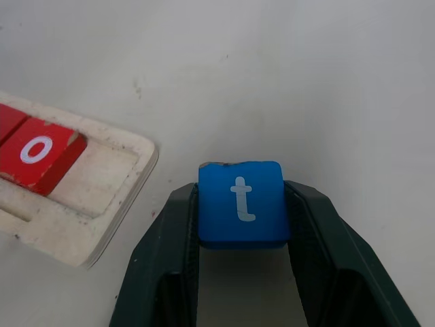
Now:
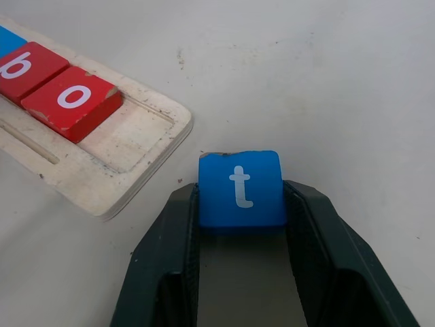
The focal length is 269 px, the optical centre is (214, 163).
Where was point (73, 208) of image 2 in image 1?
[53, 262]
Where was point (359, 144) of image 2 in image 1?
[320, 143]
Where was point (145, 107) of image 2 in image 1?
[109, 146]
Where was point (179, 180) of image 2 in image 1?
[153, 214]
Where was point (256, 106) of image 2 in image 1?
[216, 124]
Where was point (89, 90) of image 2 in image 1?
[50, 140]
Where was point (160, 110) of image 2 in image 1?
[123, 146]
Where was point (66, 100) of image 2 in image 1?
[29, 154]
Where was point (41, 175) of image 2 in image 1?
[16, 236]
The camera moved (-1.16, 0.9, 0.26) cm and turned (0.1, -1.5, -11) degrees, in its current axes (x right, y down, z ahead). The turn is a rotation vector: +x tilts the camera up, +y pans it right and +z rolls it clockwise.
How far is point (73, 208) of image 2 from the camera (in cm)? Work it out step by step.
Match in image 1: (53, 262)
Lens distortion: small
Corrected for the turn = (53, 262) rotated by (-0.1, 1.5, 11) degrees = (47, 230)
Shift in x = 47 − 73 = -26 px
Pixels from centre = 47 − 214 = -167 px
Depth = (focal length × move right − pixels from centre × move ahead) / shift = (269 × (-1.16) − (-167) × 0.26) / (-26) = (-312.04 − (-43.42)) / (-26) = -268.62 / (-26) = 10.3 cm
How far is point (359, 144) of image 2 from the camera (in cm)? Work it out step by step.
Match in image 1: (320, 143)
Lens distortion: small
Corrected for the turn = (320, 143) rotated by (-0.1, 1.5, 11) degrees = (330, 165)
Shift in x = 330 − 359 = -29 px
Pixels from centre = 330 − 214 = 116 px
Depth = (focal length × move right − pixels from centre × move ahead) / shift = (269 × (-1.16) − 116 × 0.26) / (-29) = (-312.04 − 30.16) / (-29) = -342.2 / (-29) = 11.8 cm
